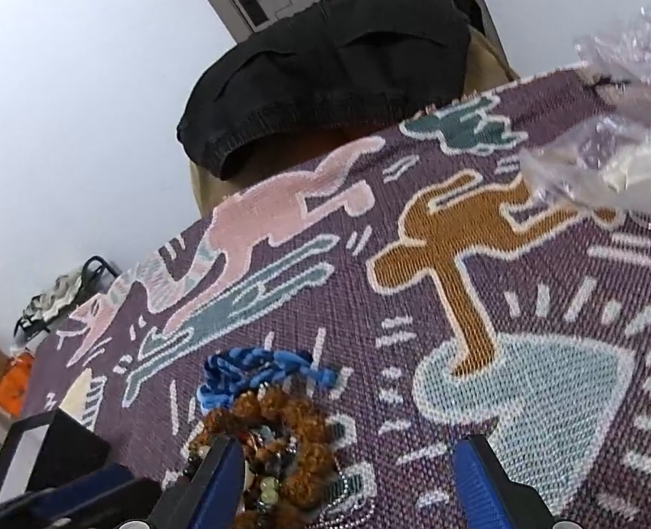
Using depth, how far is pixel (630, 486) from pixel (426, 72)? Measure in mm. Approximately 554 millimeters.
What's the straight distance from pixel (405, 523) over to pixel (385, 255)? Measure in mm. Approximately 193 millimeters.
What's the distance from my viewpoint to pixel (385, 255)? Measure in mm. Approximately 321 millimeters.
I need to know: is pixel (405, 523) over 300 millimeters from the camera? No.
i need the depth for pixel (426, 72)
Measure in mm. Approximately 559 millimeters.
Need depth of pixel (448, 113) from the camera. Measure in mm. Approximately 423 millimeters.
Calculate the distance from pixel (265, 388) to pixel (386, 225). Measure in mm. Approximately 164 millimeters.
